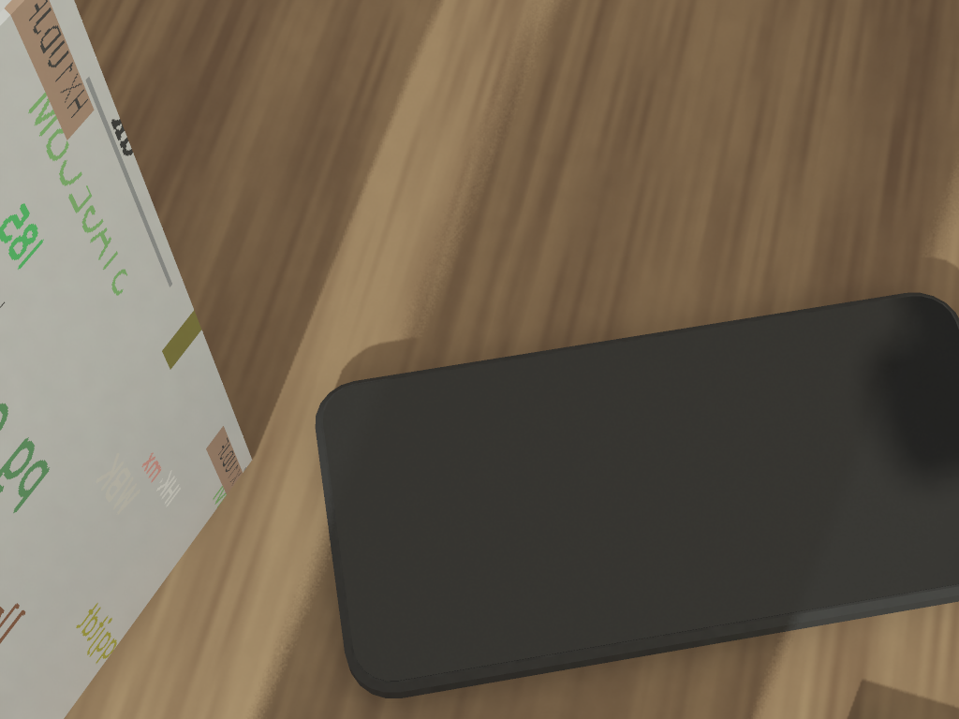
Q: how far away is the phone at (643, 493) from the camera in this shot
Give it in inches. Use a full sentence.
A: From the viewpoint of this photo, the phone at (643, 493) is 12.7 in away.
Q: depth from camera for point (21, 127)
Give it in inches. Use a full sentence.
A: Relative to the camera, point (21, 127) sits at a depth of 7.9 in.
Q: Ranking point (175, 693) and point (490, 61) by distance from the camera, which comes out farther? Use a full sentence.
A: For point (175, 693) versus point (490, 61), the deeper object is point (490, 61).
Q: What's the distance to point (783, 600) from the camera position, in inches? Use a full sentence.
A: Seen from the camera, point (783, 600) lies at a depth of 12.3 in.
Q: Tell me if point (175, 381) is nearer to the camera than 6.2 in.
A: no
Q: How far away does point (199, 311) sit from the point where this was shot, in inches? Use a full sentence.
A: The distance from the camera to point (199, 311) is 14.0 in.
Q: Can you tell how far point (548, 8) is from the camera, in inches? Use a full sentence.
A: As far as I can tell, point (548, 8) is 15.7 in from the camera.
